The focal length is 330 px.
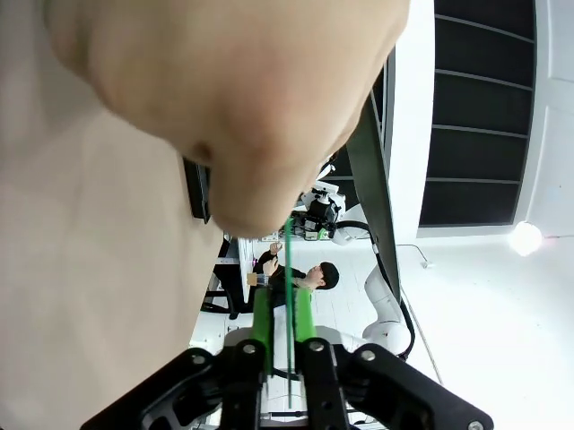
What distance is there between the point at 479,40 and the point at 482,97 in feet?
2.98

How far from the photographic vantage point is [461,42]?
149.73 inches

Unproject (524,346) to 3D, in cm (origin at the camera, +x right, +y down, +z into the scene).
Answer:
(281.1, 149.7, 290.5)

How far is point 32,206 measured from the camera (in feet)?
0.68

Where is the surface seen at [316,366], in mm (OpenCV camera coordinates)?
(9, 47, 96)

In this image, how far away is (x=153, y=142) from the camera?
46.8 cm

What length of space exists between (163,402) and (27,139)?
23.6cm

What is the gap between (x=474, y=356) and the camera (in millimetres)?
2945

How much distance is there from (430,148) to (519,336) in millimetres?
3052

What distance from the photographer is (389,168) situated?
465.2cm

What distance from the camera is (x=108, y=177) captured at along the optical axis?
0.33 m

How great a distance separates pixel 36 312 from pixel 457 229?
602.9 centimetres

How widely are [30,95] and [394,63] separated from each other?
460.3cm

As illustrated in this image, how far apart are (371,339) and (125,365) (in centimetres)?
79.6

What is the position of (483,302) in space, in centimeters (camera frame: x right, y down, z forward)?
(262.6, 109.9, 368.5)

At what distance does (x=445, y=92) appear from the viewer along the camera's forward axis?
4.21 meters

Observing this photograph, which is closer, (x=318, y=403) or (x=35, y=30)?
(x=318, y=403)

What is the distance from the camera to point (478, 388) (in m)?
2.58

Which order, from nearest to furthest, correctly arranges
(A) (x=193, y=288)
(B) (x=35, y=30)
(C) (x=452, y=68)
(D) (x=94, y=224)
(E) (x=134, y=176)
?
(B) (x=35, y=30)
(D) (x=94, y=224)
(E) (x=134, y=176)
(A) (x=193, y=288)
(C) (x=452, y=68)

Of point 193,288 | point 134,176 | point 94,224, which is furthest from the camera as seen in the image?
point 193,288

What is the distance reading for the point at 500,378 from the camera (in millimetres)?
2616

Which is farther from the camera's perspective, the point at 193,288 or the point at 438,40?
the point at 438,40

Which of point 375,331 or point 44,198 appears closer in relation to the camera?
point 44,198
